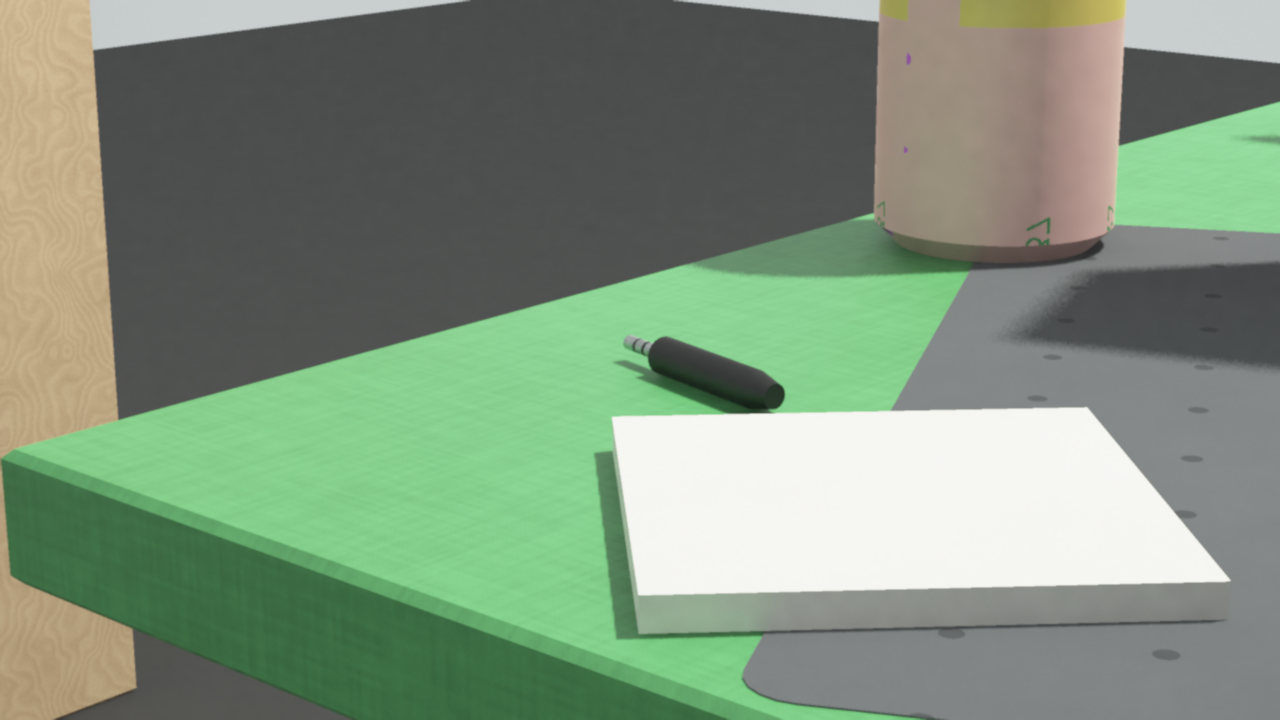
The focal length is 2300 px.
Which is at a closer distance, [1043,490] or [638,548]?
[638,548]

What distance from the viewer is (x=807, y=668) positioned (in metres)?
0.36

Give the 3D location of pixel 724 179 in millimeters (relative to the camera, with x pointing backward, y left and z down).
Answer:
(-4045, -149, -318)

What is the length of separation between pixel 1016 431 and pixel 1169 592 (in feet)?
0.27

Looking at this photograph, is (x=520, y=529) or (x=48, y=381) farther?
(x=48, y=381)

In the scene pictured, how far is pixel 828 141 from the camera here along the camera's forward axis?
14.422 ft

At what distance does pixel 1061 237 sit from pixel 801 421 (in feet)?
0.59

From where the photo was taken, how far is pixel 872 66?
209.05 inches

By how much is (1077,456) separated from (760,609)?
0.312 feet

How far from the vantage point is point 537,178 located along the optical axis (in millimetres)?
4059

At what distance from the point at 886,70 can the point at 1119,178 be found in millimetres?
141

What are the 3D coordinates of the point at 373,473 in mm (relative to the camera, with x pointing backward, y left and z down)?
(-455, 53, 22)

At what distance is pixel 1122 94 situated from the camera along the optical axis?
491.7 cm

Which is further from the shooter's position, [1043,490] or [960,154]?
[960,154]

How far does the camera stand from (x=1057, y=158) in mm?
613

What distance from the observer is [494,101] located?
485.4cm

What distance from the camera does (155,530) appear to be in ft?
1.44
